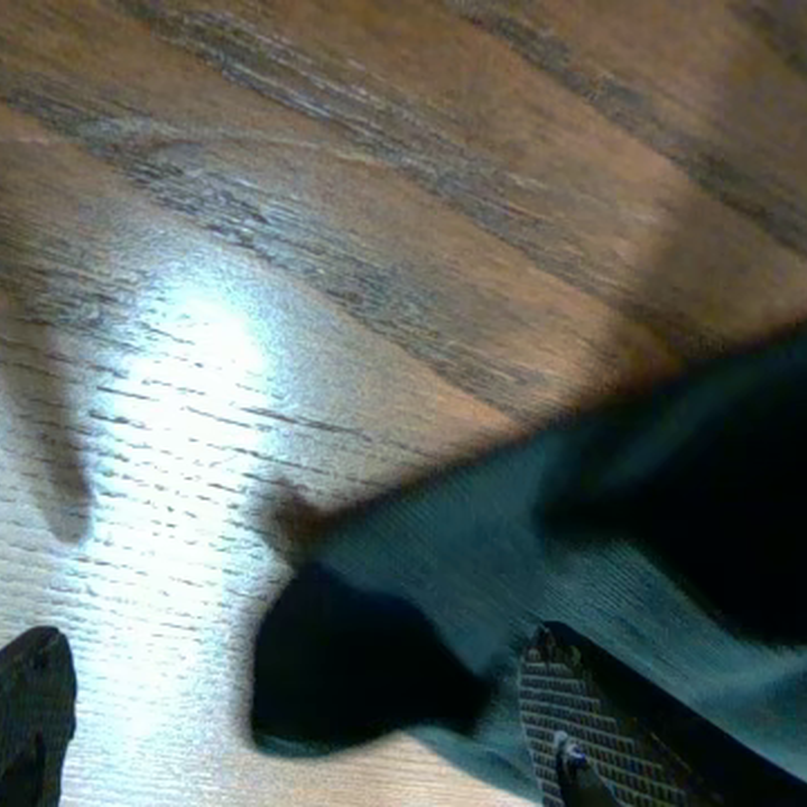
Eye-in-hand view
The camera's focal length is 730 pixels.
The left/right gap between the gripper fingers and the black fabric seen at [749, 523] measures 0.07 meters right.
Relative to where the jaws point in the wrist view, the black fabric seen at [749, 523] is 0.01 meters up.
